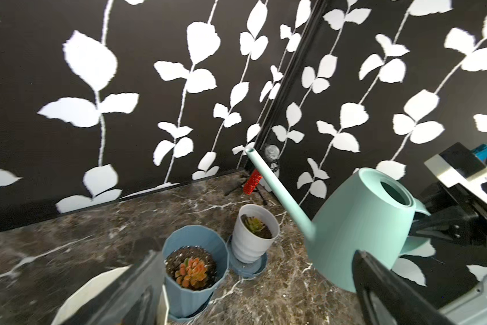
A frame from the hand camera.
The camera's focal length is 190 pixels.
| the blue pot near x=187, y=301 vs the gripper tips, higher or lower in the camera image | lower |
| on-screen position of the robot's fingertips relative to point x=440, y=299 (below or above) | above |
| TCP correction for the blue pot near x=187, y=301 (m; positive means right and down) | -0.128, +0.296 |
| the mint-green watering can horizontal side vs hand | right |
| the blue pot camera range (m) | 0.348 |
